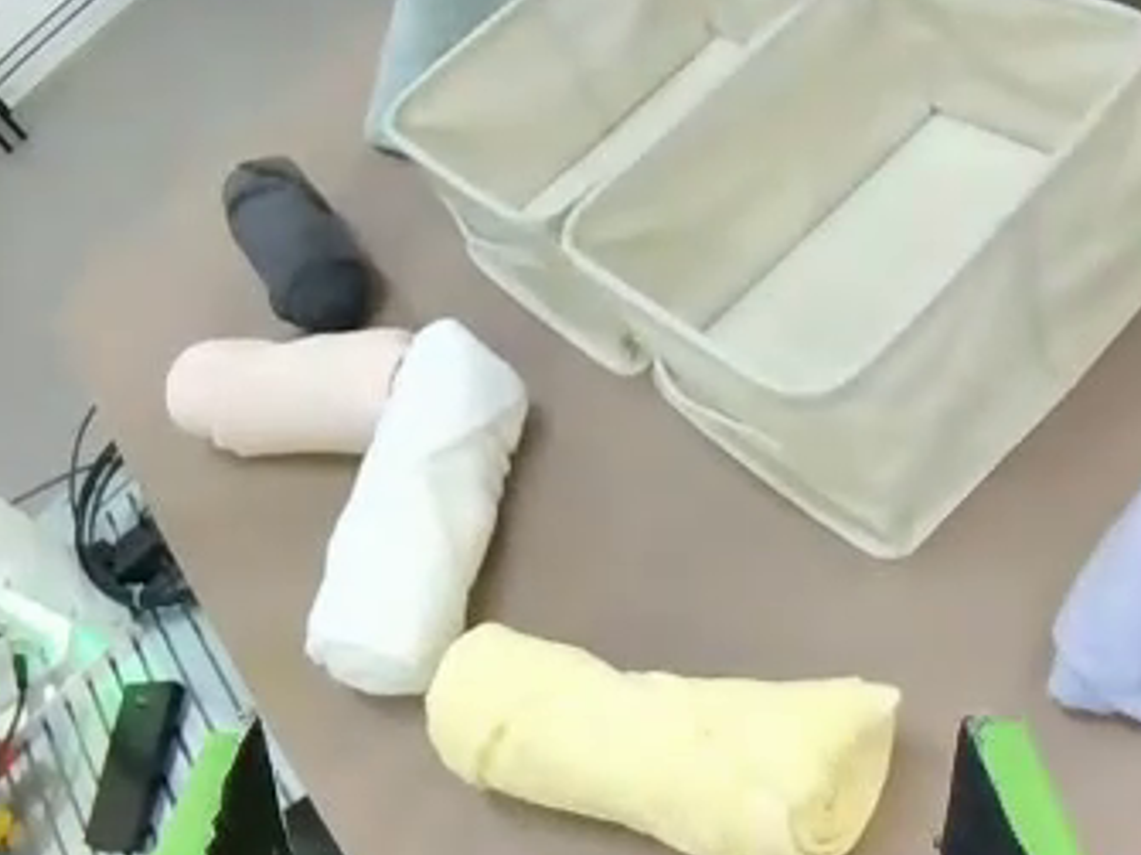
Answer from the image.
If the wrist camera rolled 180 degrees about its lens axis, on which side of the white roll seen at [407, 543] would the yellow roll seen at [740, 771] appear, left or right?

Left

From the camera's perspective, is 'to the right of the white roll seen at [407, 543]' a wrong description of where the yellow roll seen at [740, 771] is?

No

